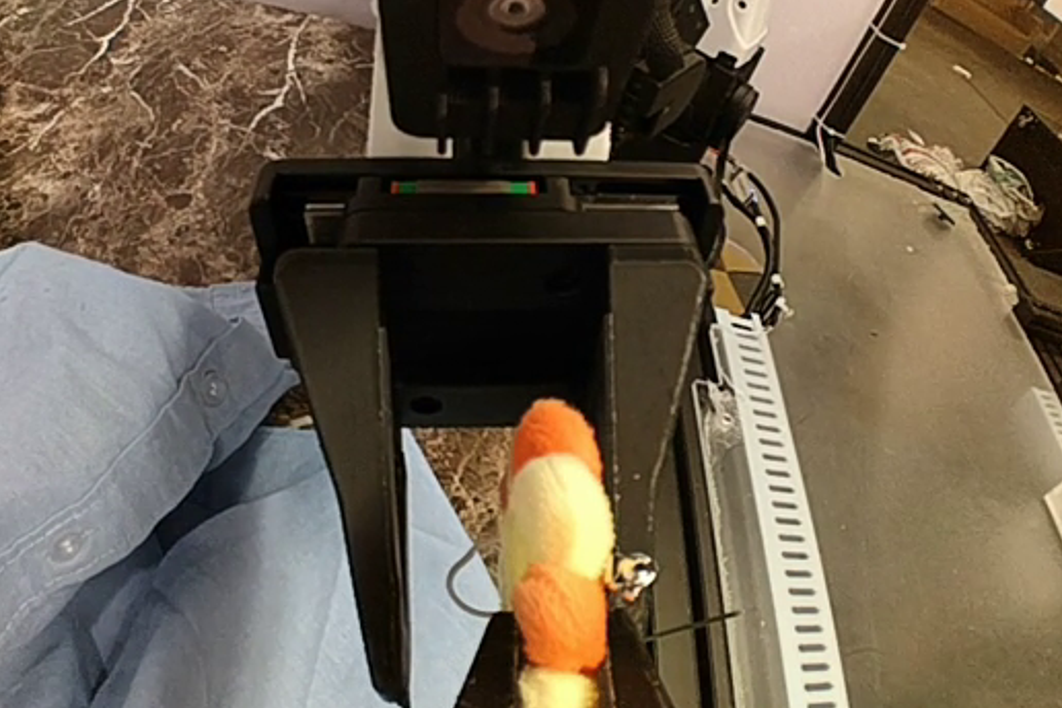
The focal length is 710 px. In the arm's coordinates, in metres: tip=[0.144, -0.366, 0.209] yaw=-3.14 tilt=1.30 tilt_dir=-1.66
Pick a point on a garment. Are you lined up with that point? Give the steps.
Garment: at (116, 589)
Going straight down, the gripper lands at: (544, 647)
Error right in the picture: about -0.111 m
Error up in the picture: about 0.048 m
Picture right, in the arm's axes = (cos(yaw), sin(yaw)) = (cos(-3.14), sin(-3.14)) = (-1.000, -0.002)
Picture up, in the arm's axes = (-sin(yaw), cos(yaw)) = (0.002, -1.000)
Move = error right * picture right + error up * picture up = -0.111 * (-1.000, -0.002) + 0.048 * (0.002, -1.000) = (0.111, -0.048) m
New position = tip + move = (0.144, -0.366) + (0.111, -0.048) = (0.255, -0.414) m
Length of the move = sqrt(0.111^2 + (-0.048)^2) = 0.121 m
Lined up (within 0.02 m)? 0.121 >= 0.02, so no
